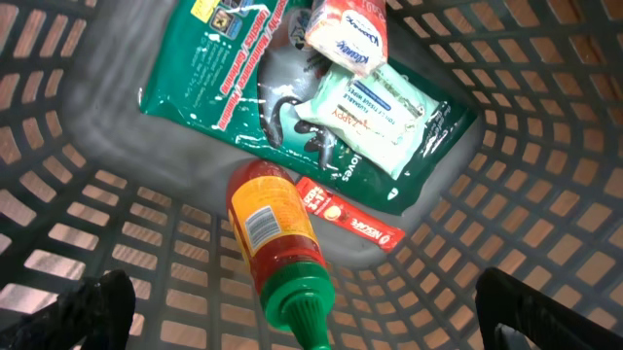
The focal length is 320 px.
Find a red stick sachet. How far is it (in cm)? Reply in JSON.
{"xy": [325, 204], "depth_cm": 32.0}
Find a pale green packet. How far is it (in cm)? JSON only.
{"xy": [375, 111], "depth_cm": 27.0}
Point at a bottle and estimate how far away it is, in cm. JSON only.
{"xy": [274, 231], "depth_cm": 19.5}
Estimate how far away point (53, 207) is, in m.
0.182
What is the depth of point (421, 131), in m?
0.294
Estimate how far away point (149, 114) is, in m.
0.235
